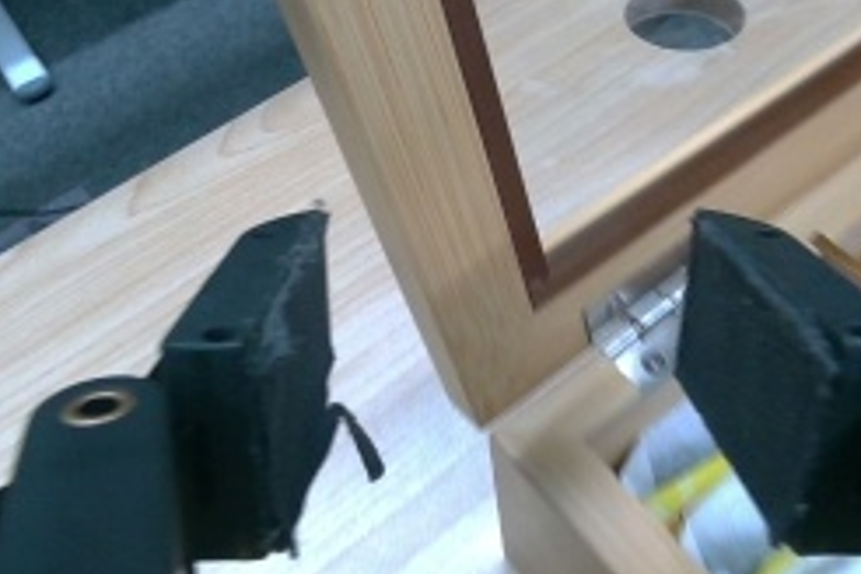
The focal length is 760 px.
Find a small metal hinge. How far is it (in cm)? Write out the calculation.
Location: (635, 316)
Edge pixels: (632, 289), (666, 381)
Size in pixels = √((666 − 632)² + (381 − 289)²) = 98 px
Real size ≈ 1.9 cm
Distance from the camera = focal length × real size ÷ size in pixels = 760 × 1.9 ÷ 98 = 14.7 cm
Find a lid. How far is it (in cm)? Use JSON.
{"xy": [614, 159], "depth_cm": 27.7}
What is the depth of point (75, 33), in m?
1.521
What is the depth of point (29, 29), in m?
1.539
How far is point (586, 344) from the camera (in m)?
0.146
